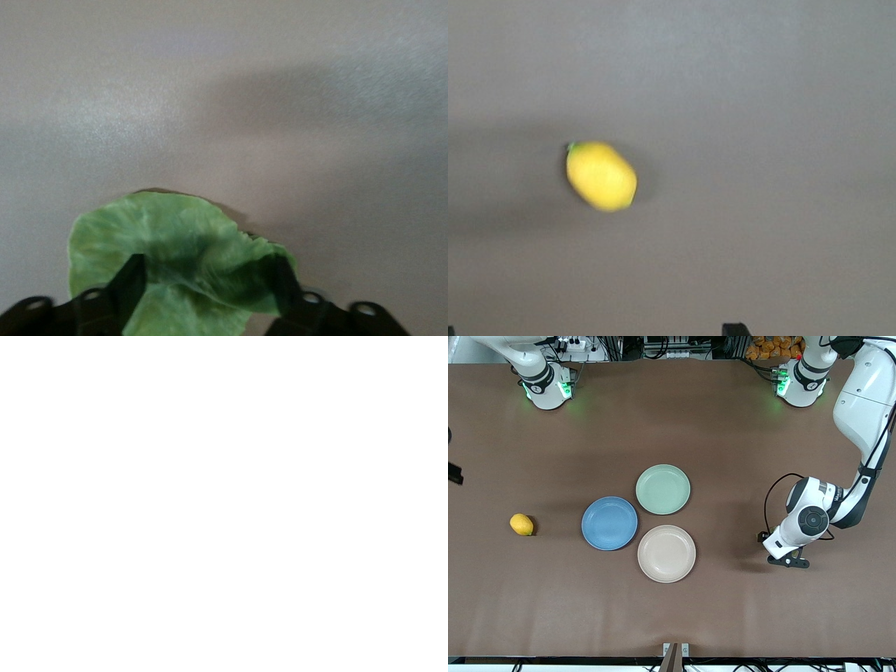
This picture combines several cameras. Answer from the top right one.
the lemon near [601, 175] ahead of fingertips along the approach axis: 0.332 meters
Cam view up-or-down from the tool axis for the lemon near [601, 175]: Up
